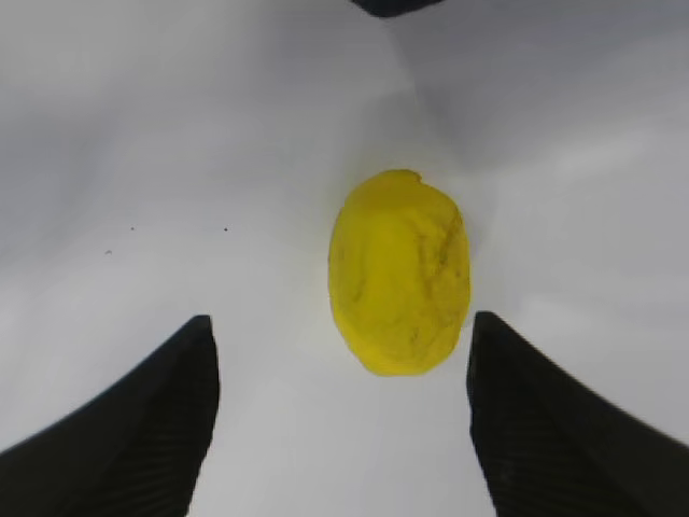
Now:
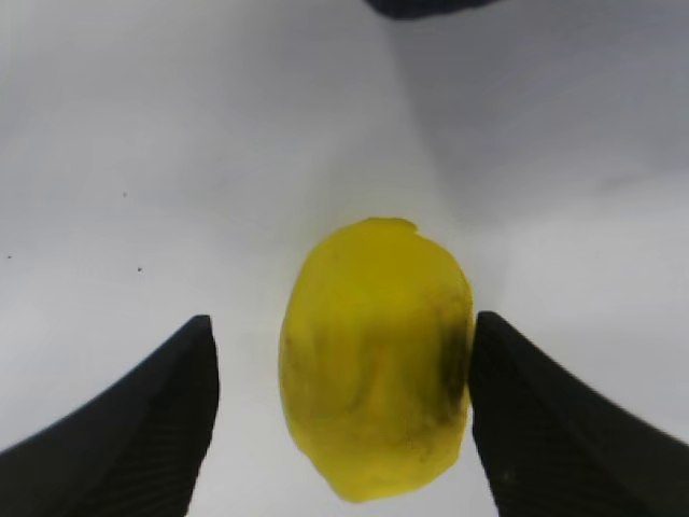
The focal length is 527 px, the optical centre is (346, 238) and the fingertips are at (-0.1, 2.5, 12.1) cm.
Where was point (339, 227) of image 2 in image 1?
[365, 179]
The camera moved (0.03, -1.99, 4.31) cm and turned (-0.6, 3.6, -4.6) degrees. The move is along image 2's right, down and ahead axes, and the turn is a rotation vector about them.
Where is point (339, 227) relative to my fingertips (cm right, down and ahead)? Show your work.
In image 1: (365, 179)
Lens distortion: small
With the camera's turn undone = (365, 179) rotated by (0.6, -3.6, 4.6) degrees = (337, 174)
Shift in y = 174 - 227 = -53 px
Pixels from centre = 174 - 238 = -64 px
Depth = (focal length * move down - pixels from centre * move ahead) / shift = (527 * (-1.99) - (-64) * 4.31) / (-53) = (-1048.73 - (-275.84)) / (-53) = -772.89 / (-53) = 14.6 cm
Right of the camera = (x - centre x) * depth / focal length = (339 - 346) * 14.6 / 527 = -0.2 cm
Down from the camera = (y - centre y) * depth / focal length = (227 - 238) * 14.6 / 527 = -0.3 cm
From the fingertips = (right, down, depth) - fingertips = (-0.2, -0.3, 14.6) - (-0.1, 2.5, 12.1) = (-0.1, -2.8, 2.5) cm
Between the fingers? no
